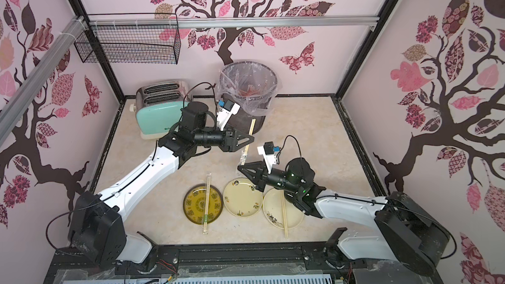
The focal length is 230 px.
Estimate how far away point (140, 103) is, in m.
0.968
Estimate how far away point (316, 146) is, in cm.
104.0
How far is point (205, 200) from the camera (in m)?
0.863
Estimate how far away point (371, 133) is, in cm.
99.9
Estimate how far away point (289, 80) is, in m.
1.189
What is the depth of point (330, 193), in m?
0.616
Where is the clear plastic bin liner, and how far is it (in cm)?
(253, 85), 107.0 cm
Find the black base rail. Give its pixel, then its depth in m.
(231, 256), 0.766 m
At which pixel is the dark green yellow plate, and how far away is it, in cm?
(194, 199), 88.3 cm
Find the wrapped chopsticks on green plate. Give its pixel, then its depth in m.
(208, 190), 0.883 m
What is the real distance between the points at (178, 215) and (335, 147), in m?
0.733
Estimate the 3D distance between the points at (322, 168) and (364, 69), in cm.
52.7
